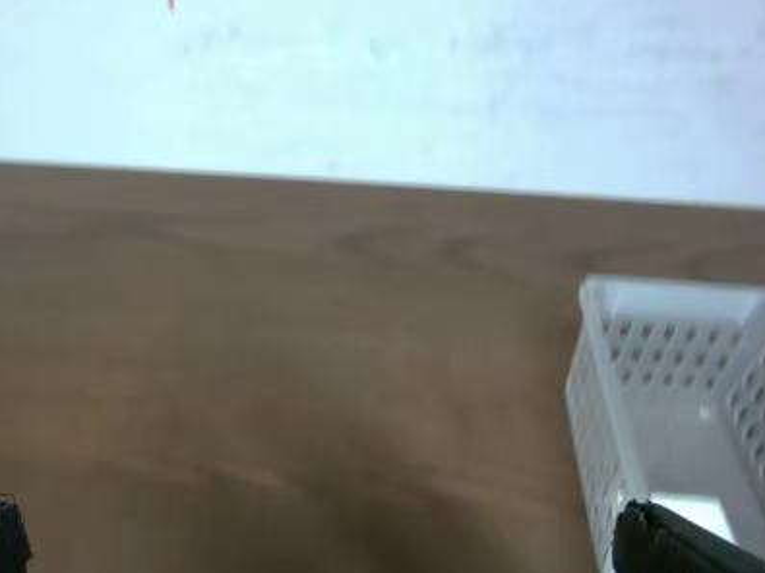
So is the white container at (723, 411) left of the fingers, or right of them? right
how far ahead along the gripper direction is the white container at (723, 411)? about 27.1 cm
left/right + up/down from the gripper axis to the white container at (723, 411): right 27.0 cm, then down 16.5 cm
